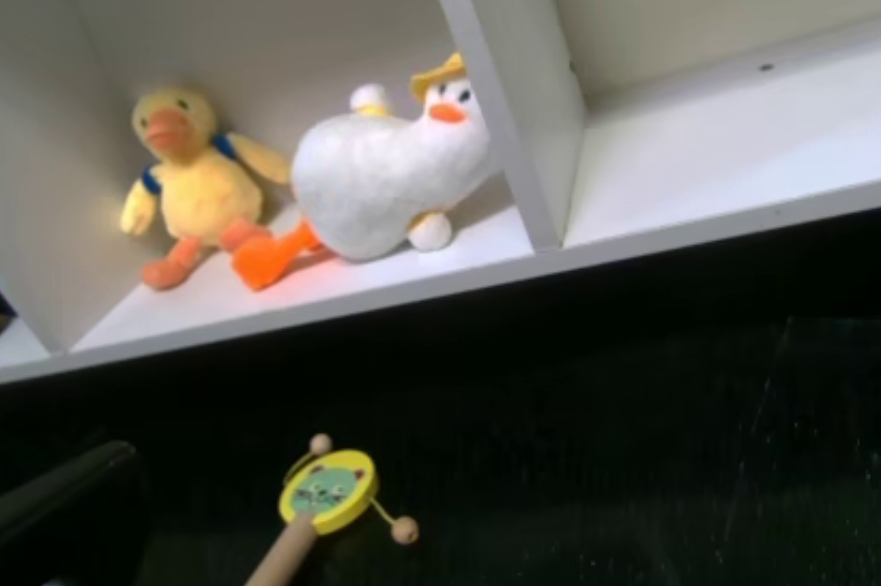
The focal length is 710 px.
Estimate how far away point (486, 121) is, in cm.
29.2
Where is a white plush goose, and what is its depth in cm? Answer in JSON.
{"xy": [381, 172], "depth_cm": 34.4}
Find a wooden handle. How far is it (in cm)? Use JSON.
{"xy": [273, 572], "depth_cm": 31.4}
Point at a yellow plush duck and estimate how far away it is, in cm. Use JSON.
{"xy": [192, 179], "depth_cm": 46.0}
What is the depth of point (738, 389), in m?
0.330
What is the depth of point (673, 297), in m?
0.407
